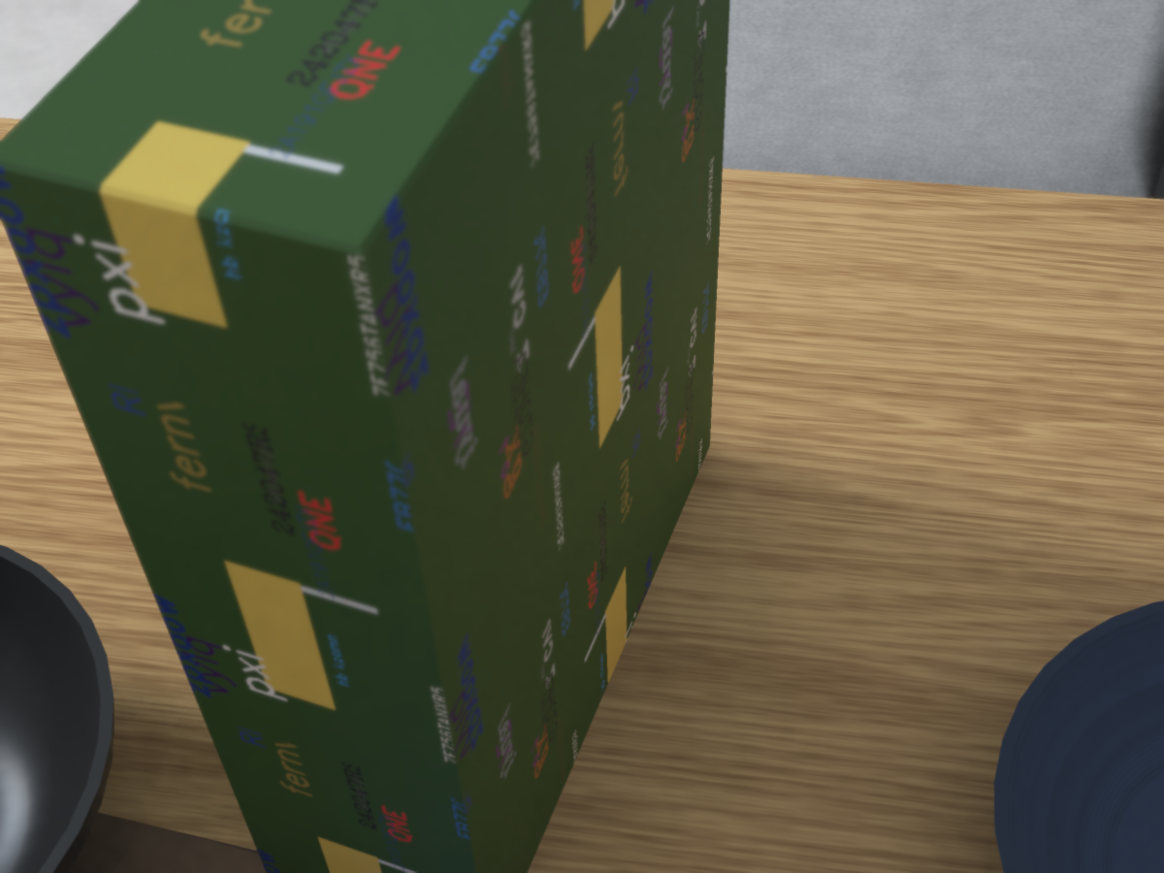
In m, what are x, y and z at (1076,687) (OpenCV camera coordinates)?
(0.122, 0.062, 0.382)

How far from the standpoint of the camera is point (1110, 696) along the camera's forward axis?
1.269 ft

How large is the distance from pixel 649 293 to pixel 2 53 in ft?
6.405

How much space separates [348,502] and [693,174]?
0.150m

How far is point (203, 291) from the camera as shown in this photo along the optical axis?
218 mm

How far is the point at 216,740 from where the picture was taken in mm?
330

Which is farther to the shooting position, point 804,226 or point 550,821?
point 804,226

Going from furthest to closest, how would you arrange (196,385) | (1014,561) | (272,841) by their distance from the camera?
(1014,561)
(272,841)
(196,385)

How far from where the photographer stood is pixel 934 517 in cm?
44.8

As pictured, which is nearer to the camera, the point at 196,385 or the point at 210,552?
the point at 196,385

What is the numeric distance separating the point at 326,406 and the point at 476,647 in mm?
79

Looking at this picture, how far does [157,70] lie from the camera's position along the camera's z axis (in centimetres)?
22.7

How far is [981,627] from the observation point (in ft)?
1.385

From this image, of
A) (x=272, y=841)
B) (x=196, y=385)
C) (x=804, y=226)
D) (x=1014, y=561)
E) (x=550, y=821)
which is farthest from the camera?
(x=804, y=226)

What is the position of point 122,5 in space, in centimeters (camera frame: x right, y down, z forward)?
(-63.2, -59.4, 213.8)

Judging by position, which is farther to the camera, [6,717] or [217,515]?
[6,717]

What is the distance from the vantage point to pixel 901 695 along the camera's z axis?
1.341 ft

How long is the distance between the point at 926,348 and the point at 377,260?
1.046 ft

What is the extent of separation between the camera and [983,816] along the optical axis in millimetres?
385

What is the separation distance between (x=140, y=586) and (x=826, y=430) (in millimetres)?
207

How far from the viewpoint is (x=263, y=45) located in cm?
23.1

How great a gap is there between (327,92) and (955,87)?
1574mm

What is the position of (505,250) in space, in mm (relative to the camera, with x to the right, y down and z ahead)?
(-12, -30, 251)
